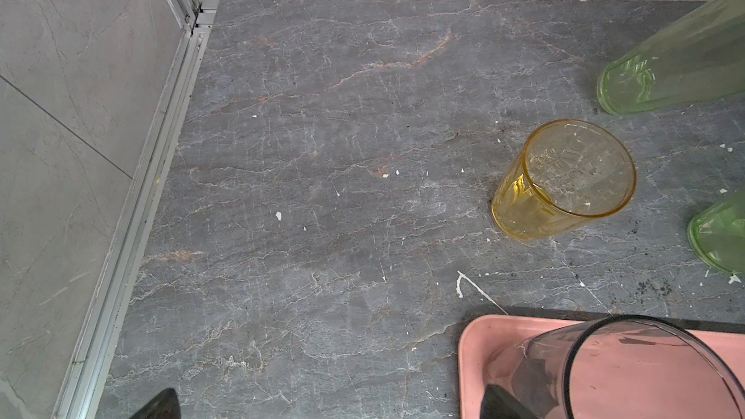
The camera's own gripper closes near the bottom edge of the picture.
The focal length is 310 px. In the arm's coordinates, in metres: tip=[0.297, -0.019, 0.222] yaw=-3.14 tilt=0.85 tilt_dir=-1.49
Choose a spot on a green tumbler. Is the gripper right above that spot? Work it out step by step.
Green tumbler: at (682, 77)
Spot straight below the gripper: (348, 380)
Error right in the picture ≈ 0.306 m
Error up in the picture ≈ 0.232 m
Picture right, in the arm's axes = (cos(yaw), sin(yaw)) = (cos(-3.14), sin(-3.14)) = (-1.000, -0.002)
Picture up, in the arm's axes = (-sin(yaw), cos(yaw)) = (0.002, -1.000)
Move = error right · picture right + error up · picture up = 0.306 · (-1.000, -0.002) + 0.232 · (0.002, -1.000) = (-0.306, -0.233) m
Target = tip + move = (0.297, -0.019) + (-0.306, -0.233) = (-0.009, -0.252) m
Length of the move = √((-0.306)² + (-0.233)²) = 0.385 m
Lined up (within 0.02 m)? 0.385 ≥ 0.02, so no
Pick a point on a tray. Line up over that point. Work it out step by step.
Tray: at (494, 332)
Spot straight below the gripper: (348, 380)
Error right in the picture ≈ 0.138 m
Error up in the picture ≈ 0.038 m
Picture right, in the arm's axes = (cos(yaw), sin(yaw)) = (cos(-3.14), sin(-3.14)) = (-1.000, -0.002)
Picture up, in the arm's axes = (-sin(yaw), cos(yaw)) = (0.002, -1.000)
Move = error right · picture right + error up · picture up = 0.138 · (-1.000, -0.002) + 0.038 · (0.002, -1.000) = (-0.138, -0.038) m
Target = tip + move = (0.297, -0.019) + (-0.138, -0.038) = (0.159, -0.057) m
Length of the move = √((-0.138)² + (-0.038)²) = 0.143 m
Lined up before the move (within 0.02 m)? 0.143 ≥ 0.02, so no
